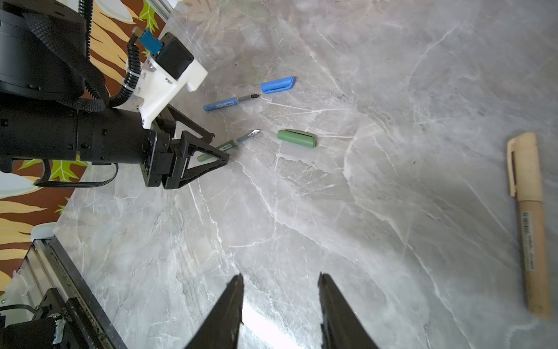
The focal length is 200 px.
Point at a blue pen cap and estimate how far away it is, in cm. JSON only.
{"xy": [283, 84], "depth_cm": 31.1}
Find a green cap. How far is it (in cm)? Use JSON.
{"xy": [293, 136], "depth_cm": 27.2}
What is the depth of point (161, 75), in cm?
20.7
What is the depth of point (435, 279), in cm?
17.5
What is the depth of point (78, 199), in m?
0.494
